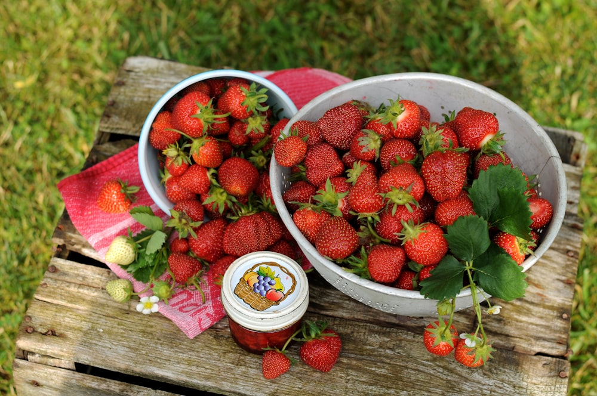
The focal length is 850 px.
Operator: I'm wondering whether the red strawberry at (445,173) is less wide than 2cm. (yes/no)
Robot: no
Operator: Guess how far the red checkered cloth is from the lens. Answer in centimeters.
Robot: 95.2
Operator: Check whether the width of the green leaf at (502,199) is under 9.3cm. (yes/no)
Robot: yes
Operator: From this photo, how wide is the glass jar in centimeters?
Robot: 7.9
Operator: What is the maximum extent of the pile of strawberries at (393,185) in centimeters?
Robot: 23.4
